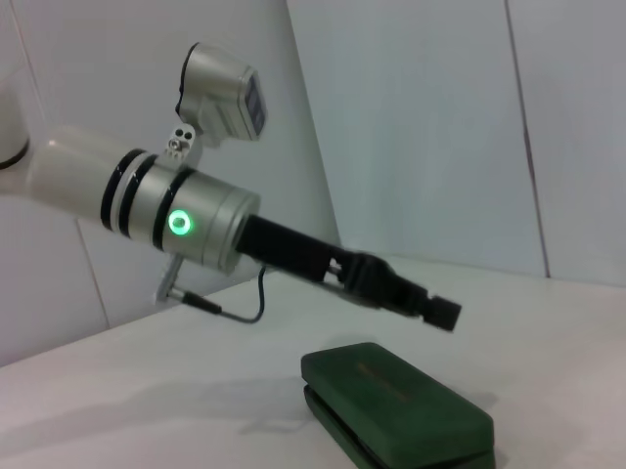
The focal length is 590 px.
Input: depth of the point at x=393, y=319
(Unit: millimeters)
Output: 627 mm.
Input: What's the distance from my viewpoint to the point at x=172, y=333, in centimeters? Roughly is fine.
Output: 73 cm.
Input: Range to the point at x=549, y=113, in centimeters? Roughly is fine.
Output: 58 cm.
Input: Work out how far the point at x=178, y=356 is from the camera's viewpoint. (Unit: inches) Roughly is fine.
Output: 25 in.
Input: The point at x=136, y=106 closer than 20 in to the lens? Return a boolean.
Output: False
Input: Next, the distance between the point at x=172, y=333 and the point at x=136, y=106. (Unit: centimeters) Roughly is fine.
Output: 31 cm.
